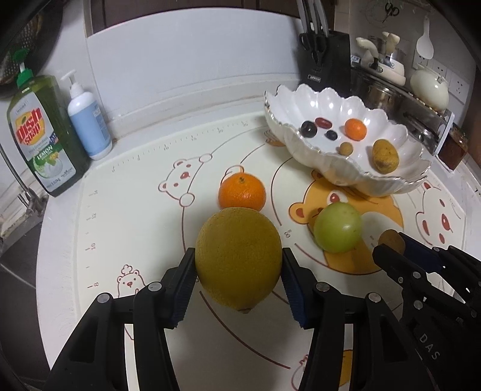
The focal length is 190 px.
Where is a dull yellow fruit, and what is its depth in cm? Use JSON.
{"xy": [237, 258], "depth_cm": 8.9}
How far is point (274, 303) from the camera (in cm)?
13.6
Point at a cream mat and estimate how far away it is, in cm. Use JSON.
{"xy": [135, 217], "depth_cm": 19.4}
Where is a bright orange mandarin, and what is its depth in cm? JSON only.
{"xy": [242, 192], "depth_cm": 16.8}
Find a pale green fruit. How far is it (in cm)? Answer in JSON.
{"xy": [338, 231], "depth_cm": 13.9}
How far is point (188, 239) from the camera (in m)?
0.18
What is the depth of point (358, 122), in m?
0.26
